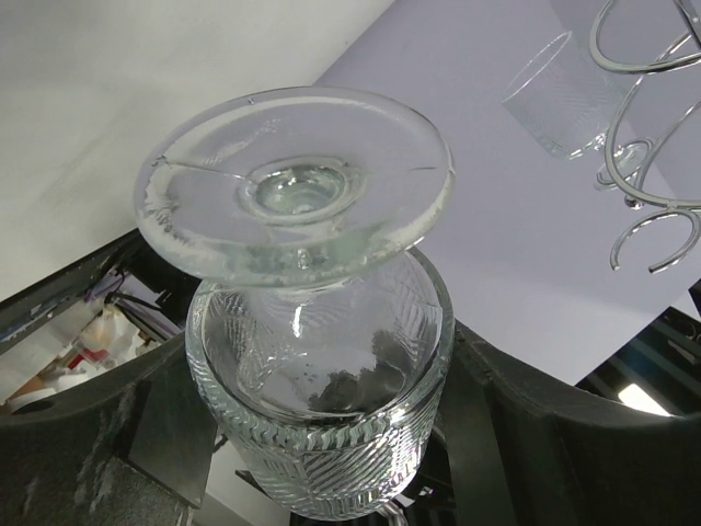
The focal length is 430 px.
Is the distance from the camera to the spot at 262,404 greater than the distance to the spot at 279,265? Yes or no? yes
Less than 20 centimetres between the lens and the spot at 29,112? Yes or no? yes
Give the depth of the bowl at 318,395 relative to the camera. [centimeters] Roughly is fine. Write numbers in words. eleven centimetres
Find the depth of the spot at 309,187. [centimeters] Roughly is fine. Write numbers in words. ten centimetres
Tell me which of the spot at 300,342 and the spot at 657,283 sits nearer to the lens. the spot at 300,342
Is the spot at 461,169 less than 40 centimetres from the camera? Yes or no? no
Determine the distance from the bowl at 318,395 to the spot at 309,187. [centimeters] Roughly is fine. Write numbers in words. five centimetres
